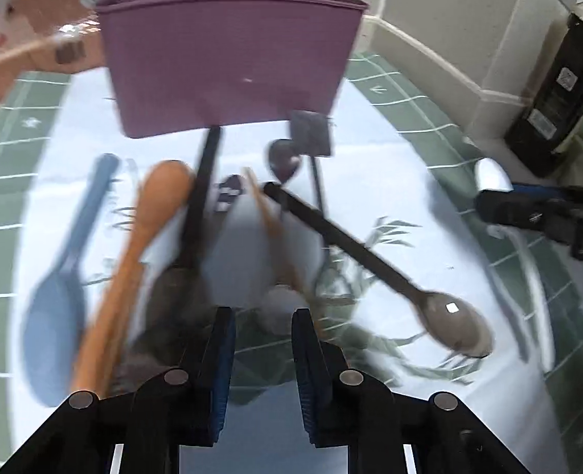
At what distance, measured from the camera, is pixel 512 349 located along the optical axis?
0.155 metres

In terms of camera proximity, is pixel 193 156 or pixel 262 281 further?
pixel 193 156

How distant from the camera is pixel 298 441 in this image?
0.116 m

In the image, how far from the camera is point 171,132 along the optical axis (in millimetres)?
214

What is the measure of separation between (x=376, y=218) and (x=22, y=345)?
0.218 metres

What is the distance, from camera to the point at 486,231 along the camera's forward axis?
210 millimetres

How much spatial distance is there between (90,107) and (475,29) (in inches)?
15.14

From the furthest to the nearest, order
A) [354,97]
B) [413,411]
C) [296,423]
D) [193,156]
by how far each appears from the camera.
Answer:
[354,97], [193,156], [296,423], [413,411]

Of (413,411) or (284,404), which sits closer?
(413,411)

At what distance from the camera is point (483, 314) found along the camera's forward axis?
16.8cm

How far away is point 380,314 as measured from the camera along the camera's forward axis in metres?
0.159

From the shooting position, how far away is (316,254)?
6.86 inches

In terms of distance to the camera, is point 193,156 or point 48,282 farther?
point 193,156

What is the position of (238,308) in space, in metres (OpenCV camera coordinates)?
(-0.025, 0.034, 0.149)

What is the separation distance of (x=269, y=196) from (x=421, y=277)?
0.104 meters

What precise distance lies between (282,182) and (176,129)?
0.092 metres

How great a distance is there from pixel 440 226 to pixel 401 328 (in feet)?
0.283

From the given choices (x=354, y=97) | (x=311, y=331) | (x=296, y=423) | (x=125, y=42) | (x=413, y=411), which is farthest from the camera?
(x=354, y=97)

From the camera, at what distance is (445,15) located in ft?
0.849

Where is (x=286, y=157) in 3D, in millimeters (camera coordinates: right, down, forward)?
(-3, -56, 217)

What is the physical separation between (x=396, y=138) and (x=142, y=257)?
22.3 cm

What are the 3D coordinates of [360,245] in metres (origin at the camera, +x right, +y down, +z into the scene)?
(0.040, 0.005, 0.182)

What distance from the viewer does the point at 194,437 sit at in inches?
2.41
